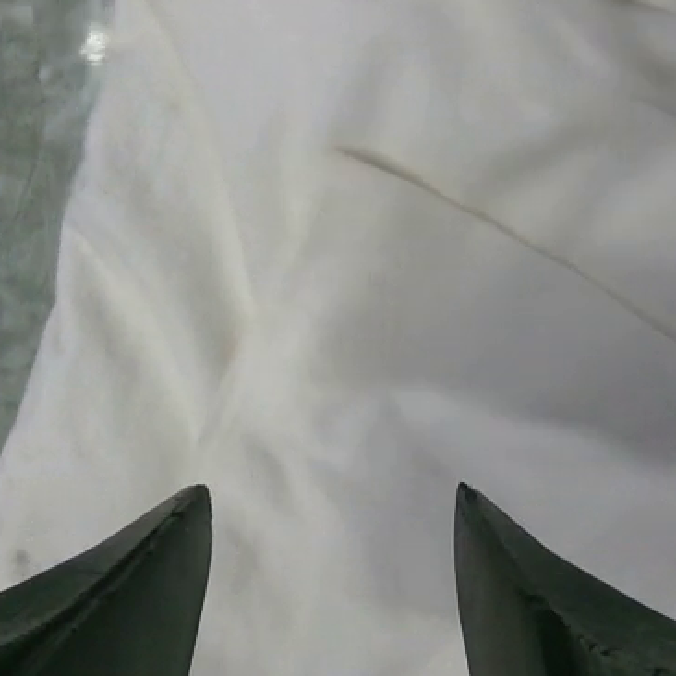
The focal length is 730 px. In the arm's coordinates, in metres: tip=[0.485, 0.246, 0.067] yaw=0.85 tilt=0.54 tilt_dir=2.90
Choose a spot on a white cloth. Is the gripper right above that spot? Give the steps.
White cloth: at (569, 242)
Where the gripper would land: (391, 408)
Offset right in the picture ≈ 0.042 m
Offset up in the picture ≈ 0.046 m
Picture right, in the arm's axes = (cos(yaw), sin(yaw)) = (cos(0.85), sin(0.85)) = (0.660, 0.751)
Picture up, in the arm's axes = (-sin(yaw), cos(yaw)) = (-0.751, 0.660)
Move = offset right · picture right + offset up · picture up = 0.042 · (0.660, 0.751) + 0.046 · (-0.751, 0.660) = (-0.007, 0.062) m
Target = tip + move = (0.485, 0.246) + (-0.007, 0.062) = (0.478, 0.308) m
Distance to move = √((-0.007)² + 0.062²) = 0.062 m
Lined up (within 0.02 m)? 0.062 ≥ 0.02, so no
